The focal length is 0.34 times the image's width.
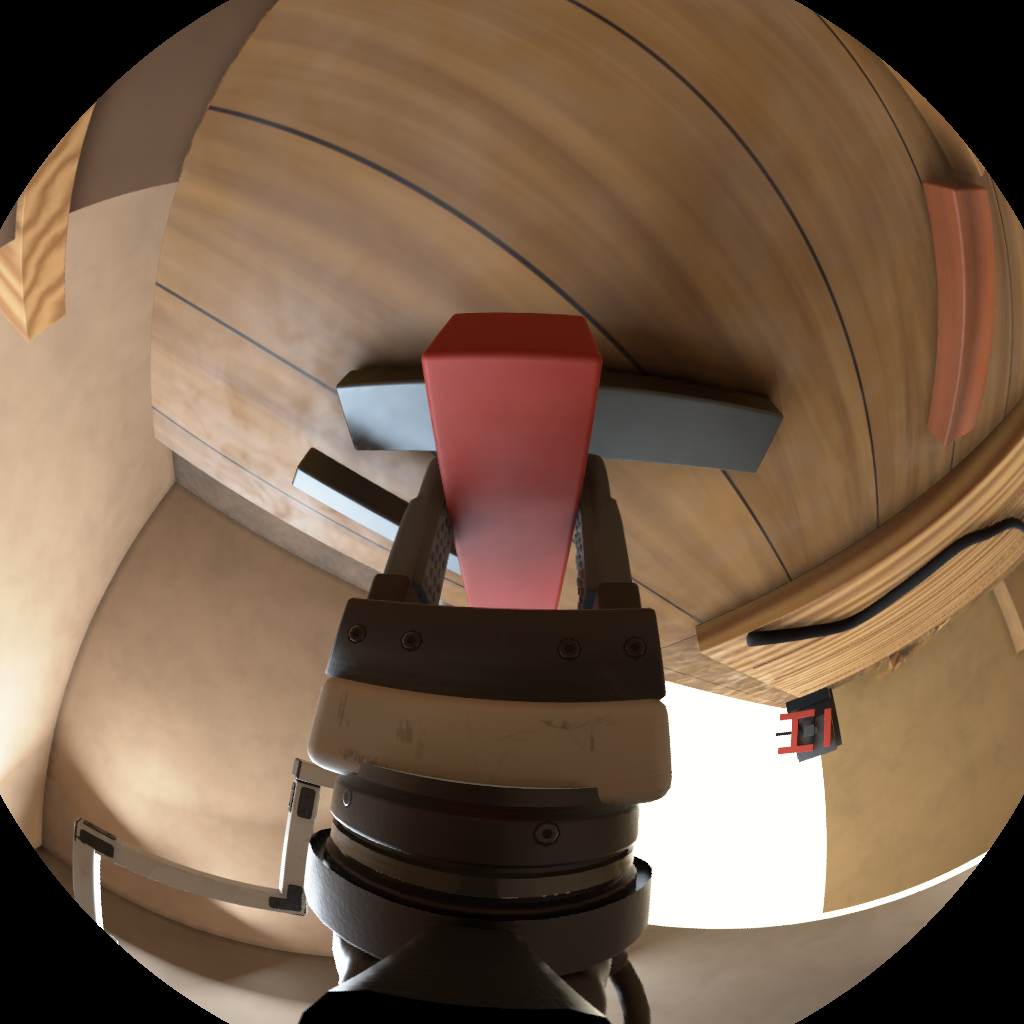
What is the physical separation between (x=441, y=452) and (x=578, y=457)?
0.035 m

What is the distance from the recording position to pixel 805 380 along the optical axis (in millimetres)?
133

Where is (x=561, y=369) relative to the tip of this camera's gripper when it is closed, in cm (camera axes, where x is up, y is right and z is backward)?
(1.5, 0.9, 5.9)

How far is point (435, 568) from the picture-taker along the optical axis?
10.0cm

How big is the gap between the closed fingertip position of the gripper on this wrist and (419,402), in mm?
59

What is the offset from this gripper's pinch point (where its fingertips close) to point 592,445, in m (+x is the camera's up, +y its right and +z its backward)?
(0.016, 0.036, -0.032)

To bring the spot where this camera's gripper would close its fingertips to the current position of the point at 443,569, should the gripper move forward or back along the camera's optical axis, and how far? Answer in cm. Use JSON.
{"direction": "back", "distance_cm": 2.2}

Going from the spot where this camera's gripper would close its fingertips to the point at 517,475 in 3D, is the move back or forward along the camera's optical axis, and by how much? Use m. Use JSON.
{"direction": "back", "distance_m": 0.036}

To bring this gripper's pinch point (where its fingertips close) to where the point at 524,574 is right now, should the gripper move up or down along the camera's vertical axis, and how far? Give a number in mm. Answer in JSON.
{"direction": "down", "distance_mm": 38}

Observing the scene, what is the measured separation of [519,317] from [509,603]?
0.362 feet

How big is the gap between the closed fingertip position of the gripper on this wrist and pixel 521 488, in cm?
3.3

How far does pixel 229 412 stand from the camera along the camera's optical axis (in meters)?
0.173

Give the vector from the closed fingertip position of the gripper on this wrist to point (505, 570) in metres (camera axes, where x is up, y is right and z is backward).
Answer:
(-0.037, -0.004, 0.001)

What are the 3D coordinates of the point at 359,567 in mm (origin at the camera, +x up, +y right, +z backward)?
(-303, -833, -1788)

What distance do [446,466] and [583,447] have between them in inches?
1.43

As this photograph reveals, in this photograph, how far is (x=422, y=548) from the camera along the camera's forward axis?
0.097 meters

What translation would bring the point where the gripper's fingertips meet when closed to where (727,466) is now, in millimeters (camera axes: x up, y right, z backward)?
(9, 112, -32)

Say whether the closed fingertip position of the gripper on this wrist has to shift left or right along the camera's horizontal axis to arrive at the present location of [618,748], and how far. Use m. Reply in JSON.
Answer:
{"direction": "right", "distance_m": 0.016}

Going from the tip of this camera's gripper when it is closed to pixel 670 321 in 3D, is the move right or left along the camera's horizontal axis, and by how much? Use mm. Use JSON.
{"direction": "right", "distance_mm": 68}

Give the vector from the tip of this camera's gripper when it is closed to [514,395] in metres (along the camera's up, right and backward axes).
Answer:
(0.011, -0.001, 0.053)
